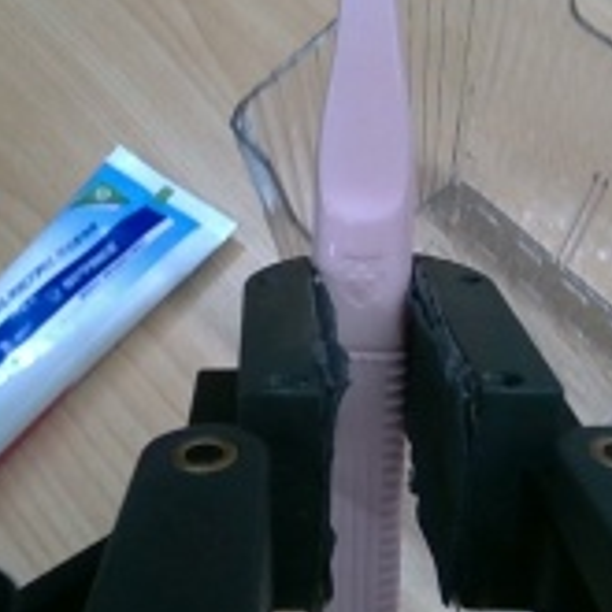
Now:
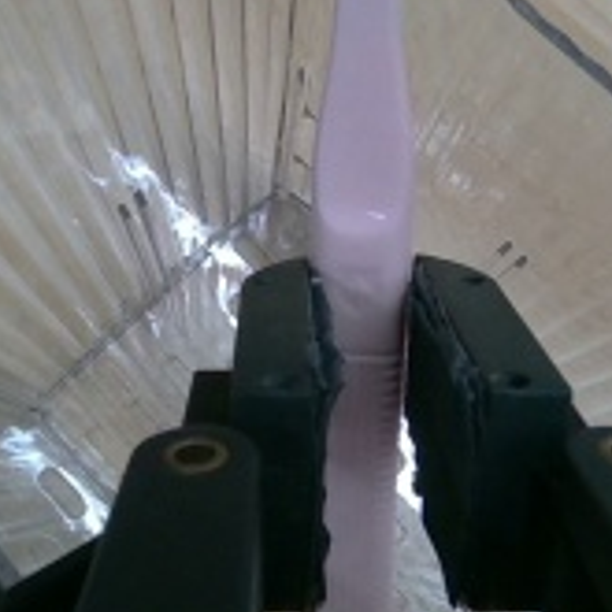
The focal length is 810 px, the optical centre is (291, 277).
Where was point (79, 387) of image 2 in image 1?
hidden
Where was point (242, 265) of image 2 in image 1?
[430, 226]
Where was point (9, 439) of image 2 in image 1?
hidden
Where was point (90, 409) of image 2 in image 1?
hidden
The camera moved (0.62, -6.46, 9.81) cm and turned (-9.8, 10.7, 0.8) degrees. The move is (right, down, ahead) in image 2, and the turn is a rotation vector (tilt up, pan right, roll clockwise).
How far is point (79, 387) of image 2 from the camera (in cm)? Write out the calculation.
Match in image 1: hidden, so can't triangulate
Depth by eye ≈ 17.3 cm
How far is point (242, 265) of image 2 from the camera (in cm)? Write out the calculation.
Match in image 1: (430, 226)
Lens distortion: small
Without the rotation = (430, 226) rotated by (9.8, -10.7, -0.8) degrees = (277, 84)
Shift in y = 84 - 265 = -181 px
Pixels from centre = 84 - 277 = -193 px
Depth = (focal length * move down - pixels from centre * move ahead) / shift = (810 * (-6.46) - (-193) * 9.81) / (-181) = (-5232.6 - (-1893.33)) / (-181) = -3339.27 / (-181) = 18.4 cm
